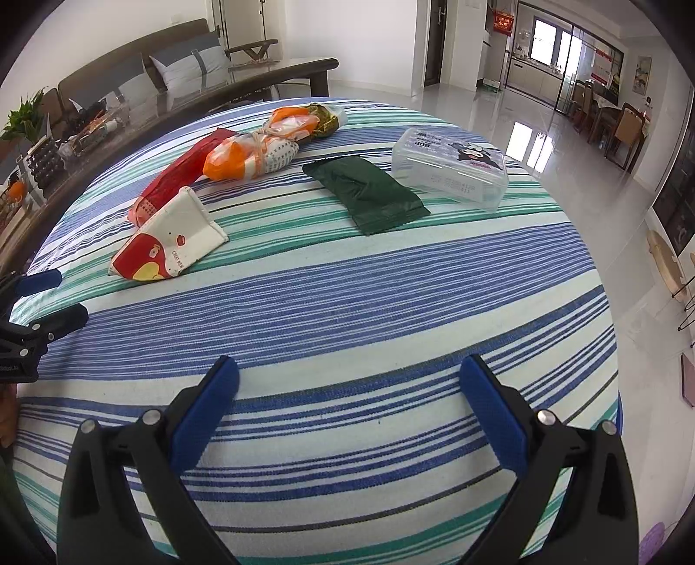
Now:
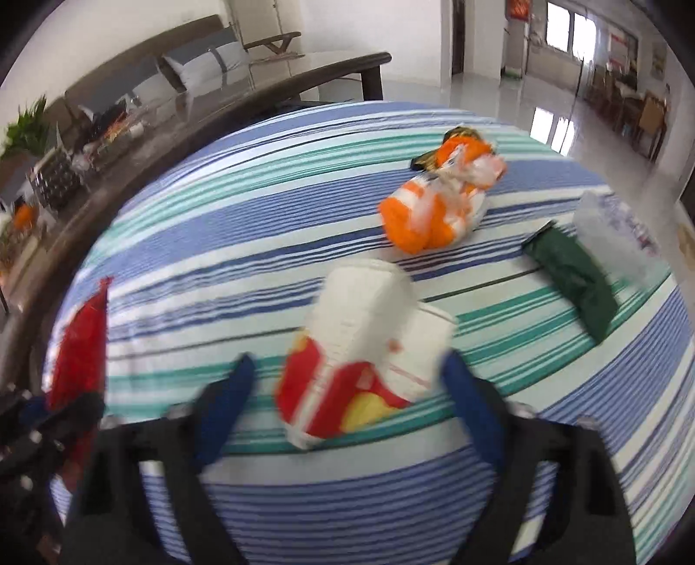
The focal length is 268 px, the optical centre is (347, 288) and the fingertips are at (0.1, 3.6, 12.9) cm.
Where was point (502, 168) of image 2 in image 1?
[310, 123]
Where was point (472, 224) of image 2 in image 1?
[268, 161]
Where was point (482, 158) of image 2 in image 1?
[293, 118]
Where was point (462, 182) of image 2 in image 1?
[268, 134]
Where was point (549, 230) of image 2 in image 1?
[341, 157]
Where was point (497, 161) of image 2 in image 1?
[306, 118]
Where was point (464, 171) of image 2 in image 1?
[271, 127]
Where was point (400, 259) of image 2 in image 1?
[219, 189]
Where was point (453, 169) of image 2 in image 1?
[265, 127]
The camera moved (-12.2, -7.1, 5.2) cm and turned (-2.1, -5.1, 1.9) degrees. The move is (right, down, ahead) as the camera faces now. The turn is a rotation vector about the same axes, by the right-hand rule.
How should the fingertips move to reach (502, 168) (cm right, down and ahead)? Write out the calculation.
Match in image 1: (310, 123)
Lens distortion: too large to triangulate
Depth by eye ≈ 14.0 cm
Right of the camera ≈ 10.1 cm
Down from the camera ≈ -7.8 cm
Offset = (right, down, depth) - fingertips = (10.1, -7.8, 14.0) - (0.1, 3.6, 12.9) = (10.0, -11.4, 1.1) cm
Is that point where the fingertips would close? no
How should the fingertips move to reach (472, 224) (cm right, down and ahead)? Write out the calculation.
Match in image 1: (268, 161)
Lens distortion: too large to triangulate
Depth by eye ≈ 13.7 cm
Right of the camera ≈ 7.1 cm
Down from the camera ≈ -3.6 cm
Offset = (right, down, depth) - fingertips = (7.1, -3.6, 13.7) - (0.1, 3.6, 12.9) = (7.0, -7.2, 0.8) cm
Is that point where the fingertips would close? no
